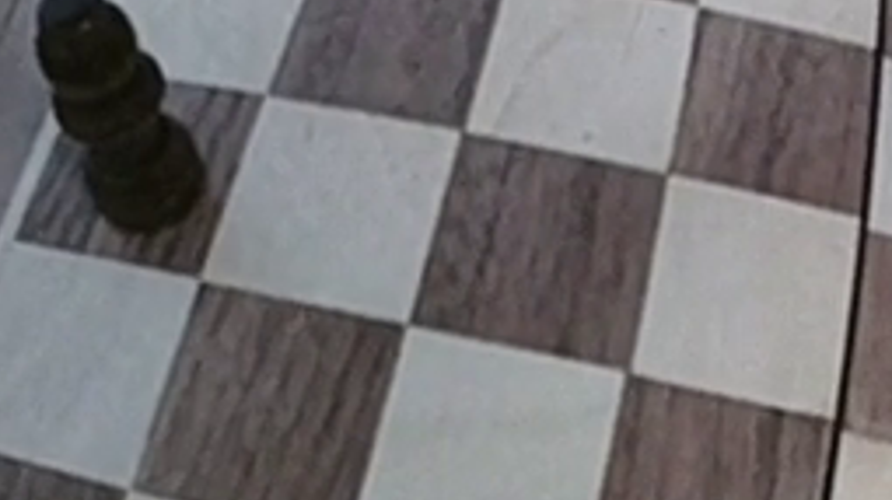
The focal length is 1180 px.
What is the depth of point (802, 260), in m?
0.15
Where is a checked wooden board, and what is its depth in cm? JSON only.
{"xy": [757, 494], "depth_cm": 14.5}
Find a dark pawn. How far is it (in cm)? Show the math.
Pixel: (141, 162)
Edges: (63, 129), (162, 84)
Apparent span = √((162 − 63)² + (129 − 84)²) = 109 px
True span ≈ 1.4 cm
Depth = focal length × true span ÷ apparent span = 1180 × 1.4 ÷ 109 = 15.2 cm
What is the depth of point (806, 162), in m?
0.16
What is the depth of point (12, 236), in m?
0.16
